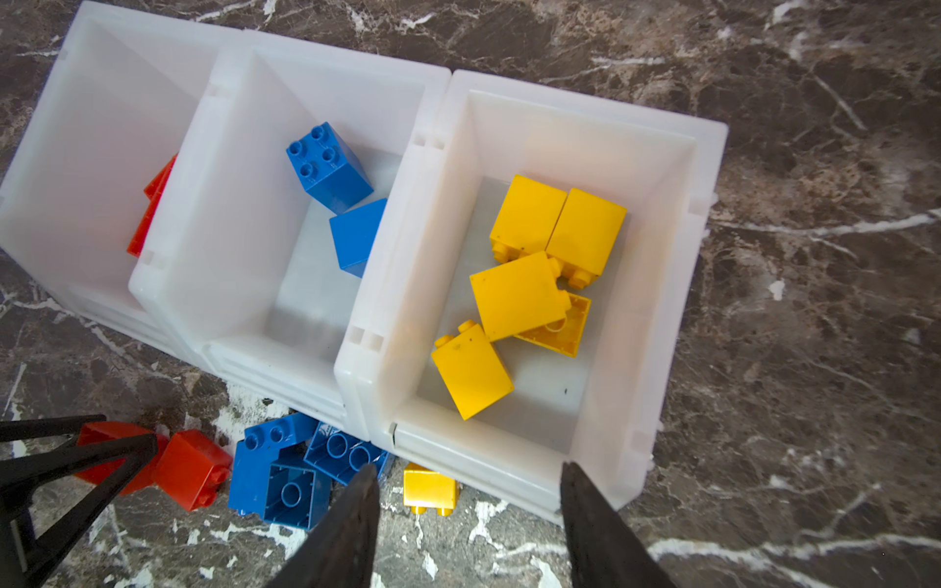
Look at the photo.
Operator: Scanning the camera image from right to left, does the studded blue brick at (331, 174) show up later than the gripper?
Robot: yes
Operator: Looking through the camera, which side of the yellow lego at (589, 223) does the studded blue brick at (331, 174) not sit on, left or right?
Robot: right
Operator: Which of the yellow brick at (521, 299) or the studded blue brick at (331, 174) sits with a smaller gap to the image's upper border?
Robot: the studded blue brick
